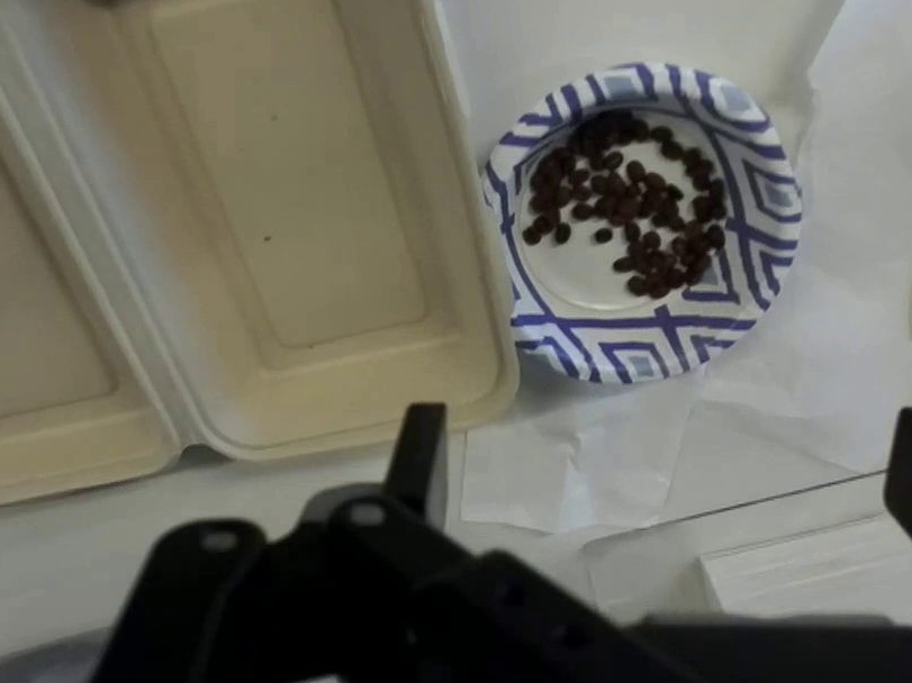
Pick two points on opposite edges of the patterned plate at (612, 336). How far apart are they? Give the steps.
Real size ≈ 14.7 cm
Opposite edges: (616, 68), (680, 372)
Size in pixels = √((680 - 616)² + (372 - 68)²) = 311 px
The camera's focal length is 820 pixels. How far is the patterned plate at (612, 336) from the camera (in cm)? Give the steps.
Distance from the camera = focal length × real size / size in pixels = 820 × 14.7 / 311 = 38.8 cm
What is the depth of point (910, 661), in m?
0.089
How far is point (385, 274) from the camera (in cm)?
39.6
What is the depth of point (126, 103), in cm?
35.2
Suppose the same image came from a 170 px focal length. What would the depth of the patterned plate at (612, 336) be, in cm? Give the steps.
Distance from the camera = focal length × real size / size in pixels = 170 × 14.7 / 311 = 8.0 cm
